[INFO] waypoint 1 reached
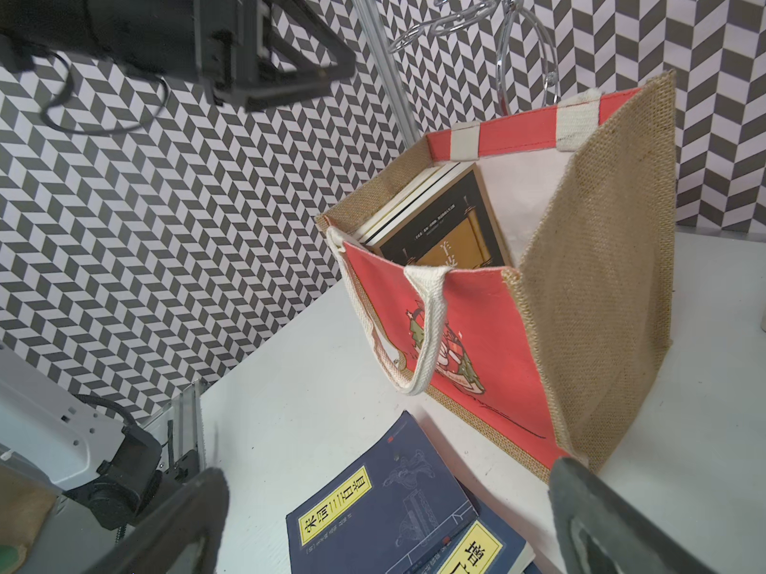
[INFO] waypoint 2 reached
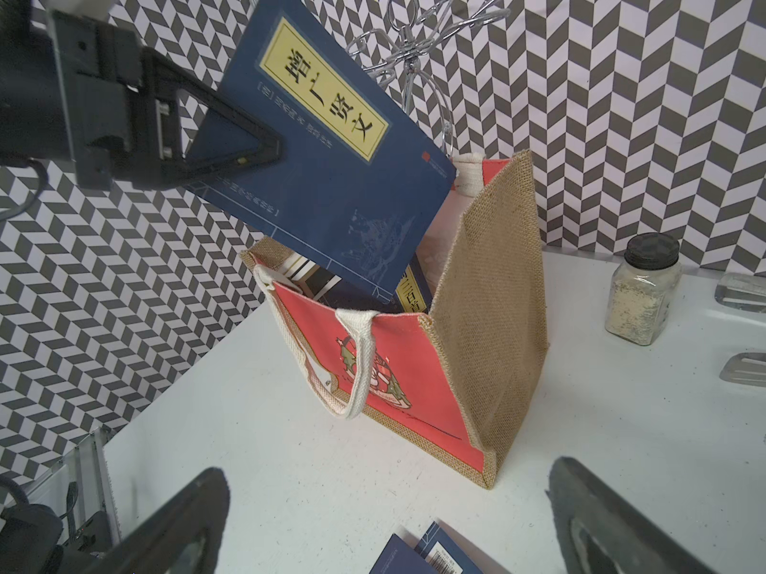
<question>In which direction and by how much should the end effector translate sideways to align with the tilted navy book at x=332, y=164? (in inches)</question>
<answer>Maybe 1.0 in to the left.</answer>
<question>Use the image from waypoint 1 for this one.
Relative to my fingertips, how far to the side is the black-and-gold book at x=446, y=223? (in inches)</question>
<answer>Approximately 3.4 in to the right.</answer>
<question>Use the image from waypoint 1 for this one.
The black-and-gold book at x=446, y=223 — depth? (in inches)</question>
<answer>Around 13.7 in.</answer>
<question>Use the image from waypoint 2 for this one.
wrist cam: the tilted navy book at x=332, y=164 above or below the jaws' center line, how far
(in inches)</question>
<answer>Roughly 2.5 in up.</answer>
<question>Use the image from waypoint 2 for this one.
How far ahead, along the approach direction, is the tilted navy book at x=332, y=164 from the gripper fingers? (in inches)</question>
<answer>7.9 in or so.</answer>
